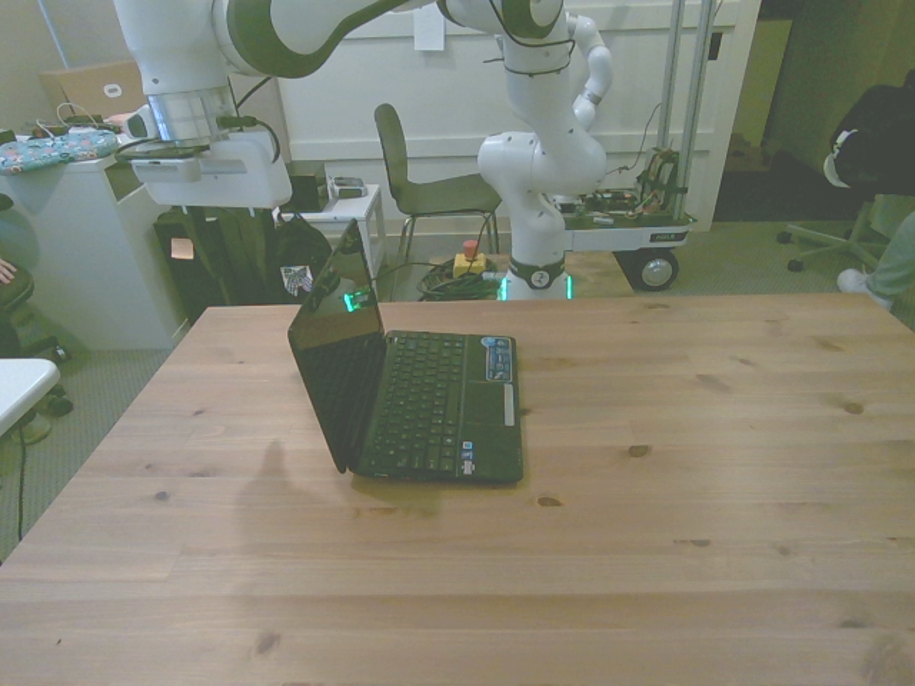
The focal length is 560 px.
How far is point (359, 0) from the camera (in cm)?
59.6
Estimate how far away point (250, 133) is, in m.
0.604
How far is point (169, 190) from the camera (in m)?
0.676
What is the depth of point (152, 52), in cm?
56.1
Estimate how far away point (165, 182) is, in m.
0.672
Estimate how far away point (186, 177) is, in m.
0.655
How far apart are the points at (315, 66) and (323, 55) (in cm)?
1.5
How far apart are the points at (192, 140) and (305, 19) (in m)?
0.182
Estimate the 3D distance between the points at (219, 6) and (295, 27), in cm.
10.0
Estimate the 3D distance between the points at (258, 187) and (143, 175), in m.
0.171
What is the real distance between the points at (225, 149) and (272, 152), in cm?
5.3
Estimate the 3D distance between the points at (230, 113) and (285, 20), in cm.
13.3
